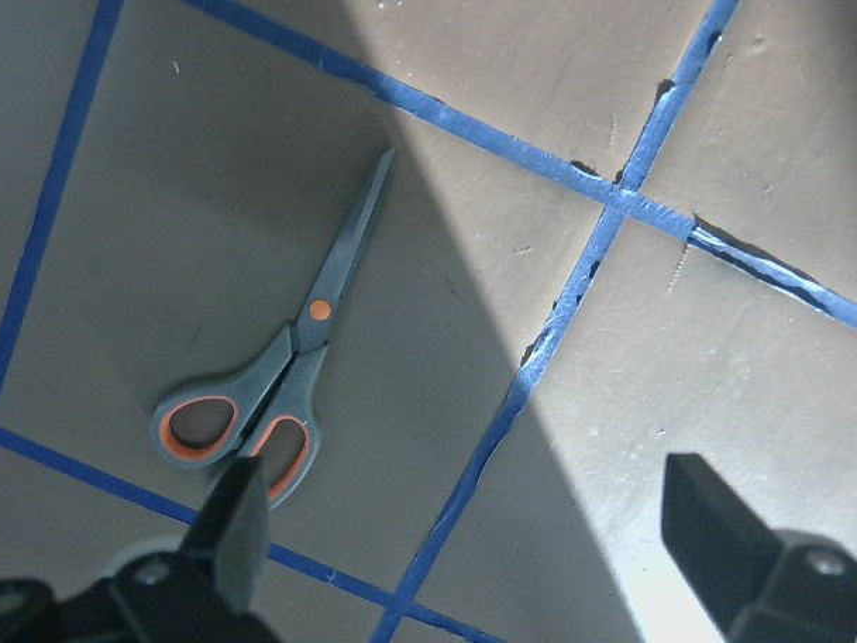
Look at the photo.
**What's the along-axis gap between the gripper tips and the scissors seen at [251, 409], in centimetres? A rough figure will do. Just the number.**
16

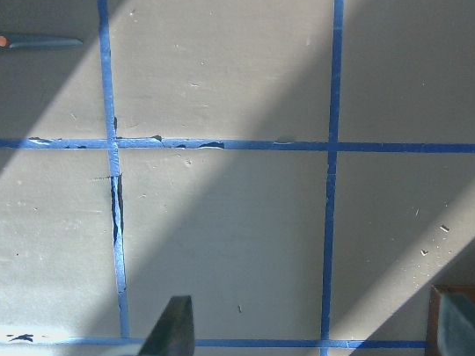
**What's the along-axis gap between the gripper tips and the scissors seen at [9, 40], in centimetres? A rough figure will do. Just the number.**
29

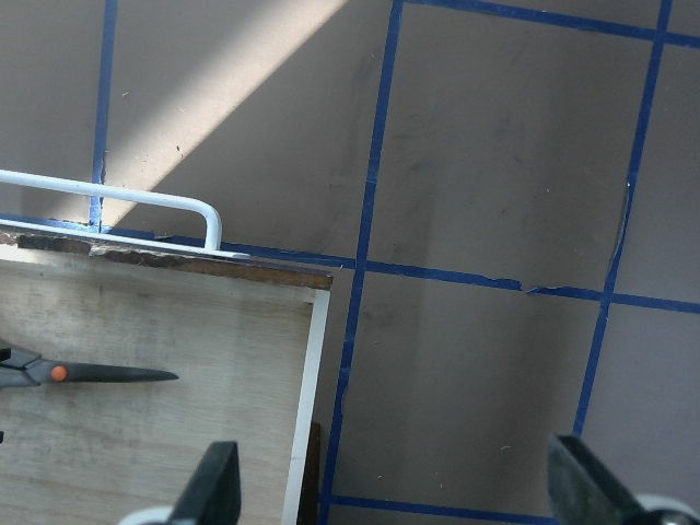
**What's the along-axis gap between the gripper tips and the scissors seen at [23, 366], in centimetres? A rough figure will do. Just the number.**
18

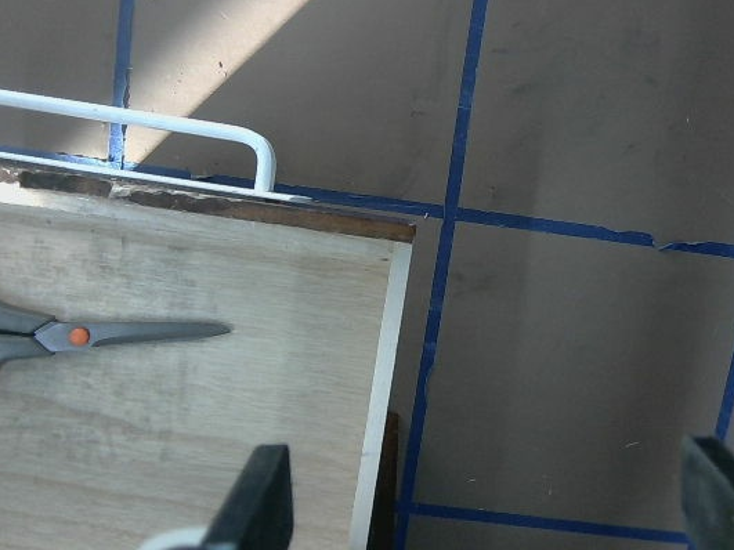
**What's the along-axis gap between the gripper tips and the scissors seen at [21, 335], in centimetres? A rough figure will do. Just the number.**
18

